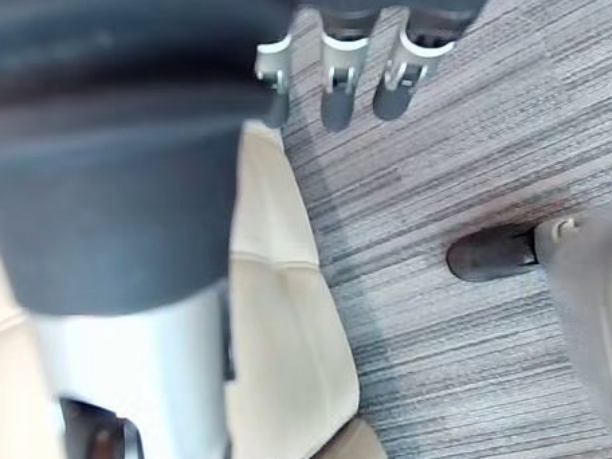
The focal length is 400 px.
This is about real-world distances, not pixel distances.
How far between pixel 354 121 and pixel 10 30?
2.088 ft

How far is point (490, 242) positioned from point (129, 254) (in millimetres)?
552

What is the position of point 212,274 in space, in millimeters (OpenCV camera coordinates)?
(-21, 10, 90)

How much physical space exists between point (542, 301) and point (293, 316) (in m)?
0.340

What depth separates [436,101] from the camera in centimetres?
60.3

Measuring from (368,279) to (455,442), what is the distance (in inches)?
9.80

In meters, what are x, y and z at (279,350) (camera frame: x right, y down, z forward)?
(-0.026, 0.116, 0.391)

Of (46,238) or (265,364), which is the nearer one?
(46,238)

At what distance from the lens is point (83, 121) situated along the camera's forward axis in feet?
0.168

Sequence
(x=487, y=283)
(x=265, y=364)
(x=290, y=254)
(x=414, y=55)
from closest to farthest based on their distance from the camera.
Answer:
(x=414, y=55), (x=265, y=364), (x=290, y=254), (x=487, y=283)

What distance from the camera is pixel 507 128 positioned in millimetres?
564

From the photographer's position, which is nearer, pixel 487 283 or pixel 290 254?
pixel 290 254

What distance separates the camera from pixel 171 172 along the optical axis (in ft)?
0.216

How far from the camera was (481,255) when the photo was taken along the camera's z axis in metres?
0.553

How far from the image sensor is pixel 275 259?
44.5 cm

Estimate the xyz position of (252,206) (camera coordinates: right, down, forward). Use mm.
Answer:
(-60, -27, 449)

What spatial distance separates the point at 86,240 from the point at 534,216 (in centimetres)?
59.1

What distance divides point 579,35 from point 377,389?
55.9 cm

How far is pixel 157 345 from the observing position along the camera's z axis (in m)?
0.080

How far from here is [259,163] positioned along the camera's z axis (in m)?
0.515

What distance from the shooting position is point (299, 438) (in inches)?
15.04

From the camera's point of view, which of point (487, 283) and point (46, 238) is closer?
point (46, 238)

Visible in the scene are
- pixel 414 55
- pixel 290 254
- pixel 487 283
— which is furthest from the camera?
pixel 487 283
